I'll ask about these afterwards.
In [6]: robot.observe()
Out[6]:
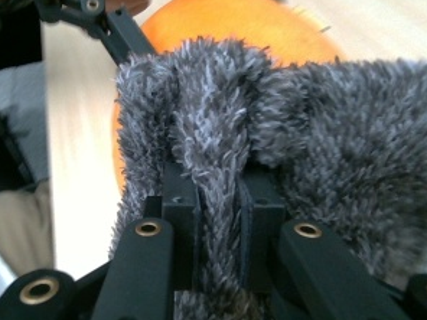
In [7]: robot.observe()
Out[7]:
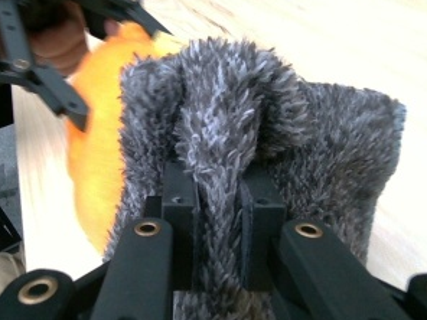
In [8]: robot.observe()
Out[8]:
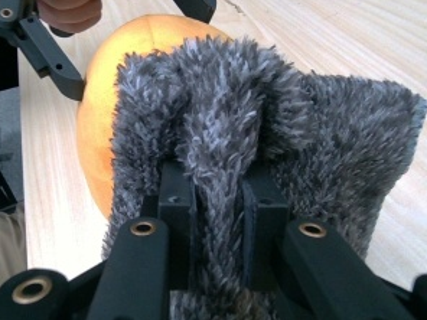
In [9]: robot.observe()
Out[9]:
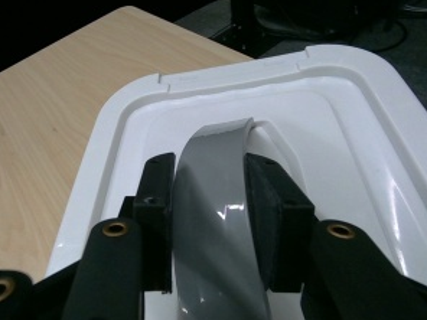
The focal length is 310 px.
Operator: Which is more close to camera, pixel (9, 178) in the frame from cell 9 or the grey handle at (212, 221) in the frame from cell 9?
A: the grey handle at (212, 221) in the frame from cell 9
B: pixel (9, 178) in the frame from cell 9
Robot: A
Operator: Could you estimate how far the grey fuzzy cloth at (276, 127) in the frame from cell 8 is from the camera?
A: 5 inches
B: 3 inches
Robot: B
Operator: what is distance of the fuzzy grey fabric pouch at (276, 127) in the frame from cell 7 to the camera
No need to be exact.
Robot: 3 inches.
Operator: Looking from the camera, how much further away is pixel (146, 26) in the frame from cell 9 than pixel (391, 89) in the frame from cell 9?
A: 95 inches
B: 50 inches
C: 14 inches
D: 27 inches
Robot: C
